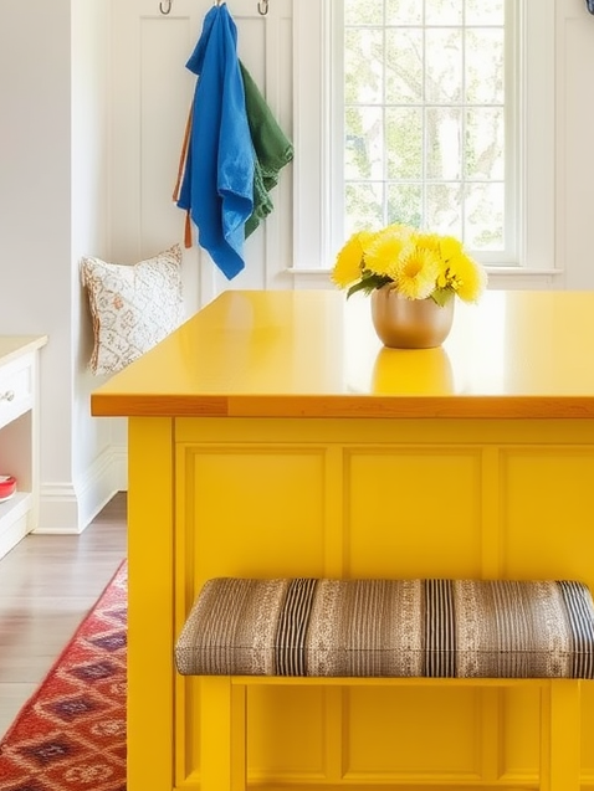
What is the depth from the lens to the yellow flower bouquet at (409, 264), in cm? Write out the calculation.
Edges: (334, 262), (486, 278)
True size across the line of sight ≈ 29.5 cm
Size in pixels = √((486 - 334)² + (278 - 262)²) = 153 px
Focal length ≈ 1380 px
Distance = focal length · true size / size in pixels = 1380 · 29.5 / 153 = 266.1 cm
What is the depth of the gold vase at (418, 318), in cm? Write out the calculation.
Edges: (371, 318), (453, 318)
True size across the line of sight ≈ 16.0 cm
Size in pixels = 453 - 371 = 82 px
Distance = focal length · true size / size in pixels = 1380 · 16.0 / 82 = 269.3 cm
